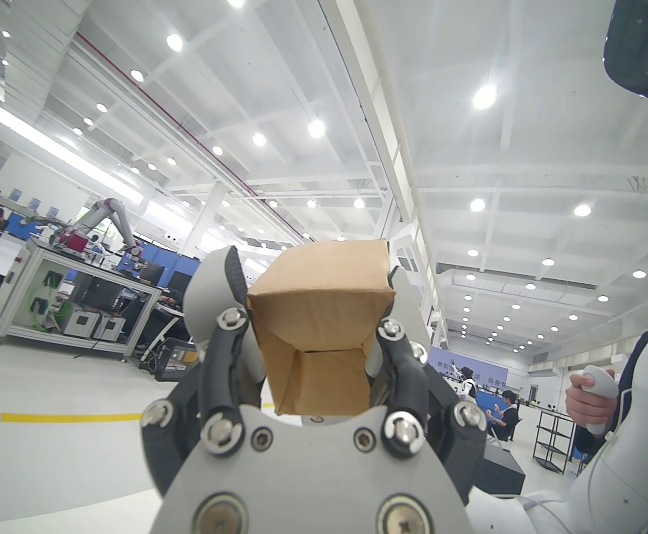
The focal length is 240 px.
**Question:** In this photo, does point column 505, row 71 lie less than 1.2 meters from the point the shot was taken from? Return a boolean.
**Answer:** False

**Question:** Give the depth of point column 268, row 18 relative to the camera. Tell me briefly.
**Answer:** 2.74 meters from the camera.

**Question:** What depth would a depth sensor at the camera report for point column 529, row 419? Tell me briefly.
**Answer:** It's 4.77 meters away.

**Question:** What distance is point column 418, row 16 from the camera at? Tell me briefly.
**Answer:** Roughly 2.33 meters from the viewpoint.

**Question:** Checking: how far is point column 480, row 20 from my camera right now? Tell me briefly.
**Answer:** About 2.14 meters.

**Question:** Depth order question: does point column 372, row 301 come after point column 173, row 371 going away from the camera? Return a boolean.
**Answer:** False

